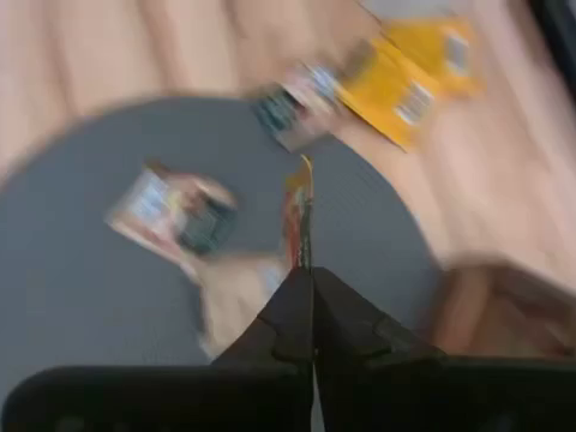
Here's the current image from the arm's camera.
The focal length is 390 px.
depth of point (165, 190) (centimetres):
28.3
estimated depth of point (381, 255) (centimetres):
28.6
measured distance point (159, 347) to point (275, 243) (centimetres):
11.0
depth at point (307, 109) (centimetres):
30.6
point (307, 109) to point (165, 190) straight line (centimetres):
12.6
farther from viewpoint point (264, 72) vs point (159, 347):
point (264, 72)
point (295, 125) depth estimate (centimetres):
30.3
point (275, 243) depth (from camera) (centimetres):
28.5
